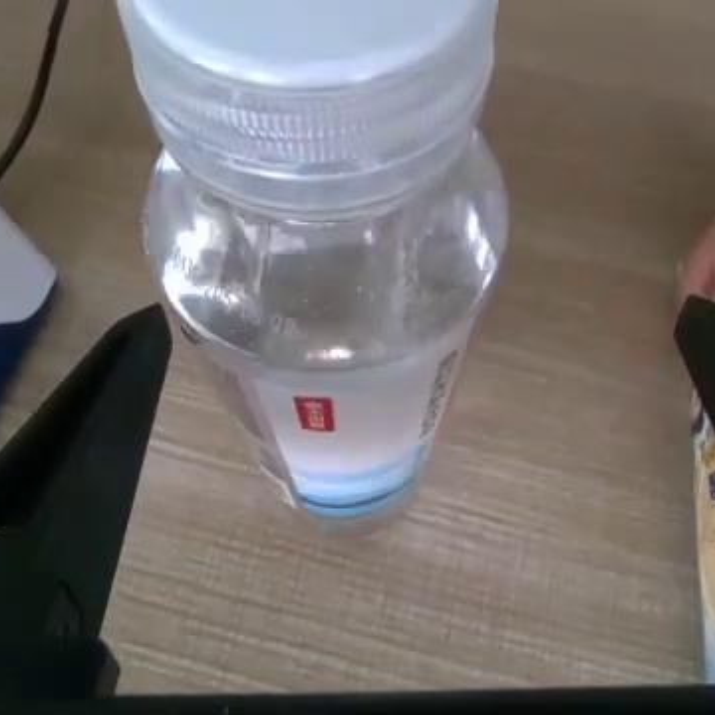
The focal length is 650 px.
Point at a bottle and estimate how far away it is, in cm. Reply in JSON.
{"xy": [322, 259], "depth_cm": 8.9}
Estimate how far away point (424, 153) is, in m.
0.077
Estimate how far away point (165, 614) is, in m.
0.214
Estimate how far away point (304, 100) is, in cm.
6.5
